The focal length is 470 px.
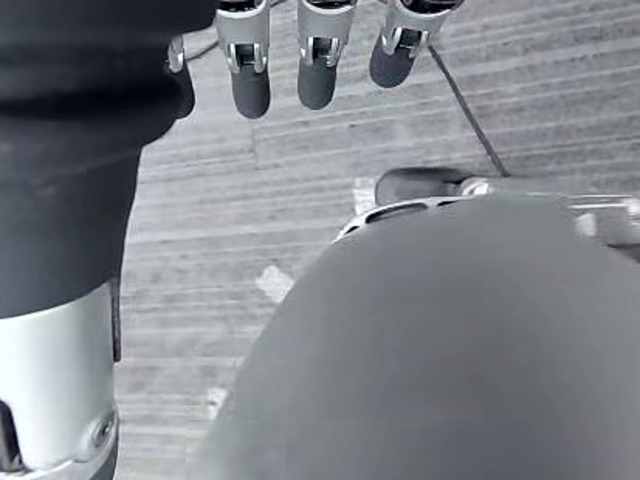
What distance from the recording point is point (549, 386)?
0.082 m

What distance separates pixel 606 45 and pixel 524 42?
0.085m

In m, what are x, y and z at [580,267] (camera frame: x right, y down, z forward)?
(0.052, 0.005, 0.100)

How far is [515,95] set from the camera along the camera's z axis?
22.73 inches

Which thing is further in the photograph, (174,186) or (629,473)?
(174,186)

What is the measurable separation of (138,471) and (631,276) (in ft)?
2.748

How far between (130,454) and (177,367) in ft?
0.590

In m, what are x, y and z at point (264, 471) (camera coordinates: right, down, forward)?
(-0.011, 0.044, 0.092)

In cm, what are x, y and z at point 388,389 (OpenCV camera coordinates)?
(1.1, 2.5, 8.1)

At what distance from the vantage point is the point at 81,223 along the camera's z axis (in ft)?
0.170

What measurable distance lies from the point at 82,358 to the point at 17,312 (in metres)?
0.016

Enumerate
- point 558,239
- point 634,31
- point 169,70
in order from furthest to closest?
point 634,31 > point 558,239 > point 169,70

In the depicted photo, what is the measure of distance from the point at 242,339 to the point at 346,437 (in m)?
0.619

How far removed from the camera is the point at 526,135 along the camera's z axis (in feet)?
1.906

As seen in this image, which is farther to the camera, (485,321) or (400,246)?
(400,246)

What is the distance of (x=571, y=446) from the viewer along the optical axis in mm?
88

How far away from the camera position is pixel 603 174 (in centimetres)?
57.1

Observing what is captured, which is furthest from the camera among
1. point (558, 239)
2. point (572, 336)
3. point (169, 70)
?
point (558, 239)

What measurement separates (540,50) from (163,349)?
0.657m

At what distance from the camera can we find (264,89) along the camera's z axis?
0.598 ft

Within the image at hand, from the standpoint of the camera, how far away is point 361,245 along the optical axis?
13.6 cm

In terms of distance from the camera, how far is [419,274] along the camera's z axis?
0.102 meters

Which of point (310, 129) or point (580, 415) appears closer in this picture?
point (580, 415)
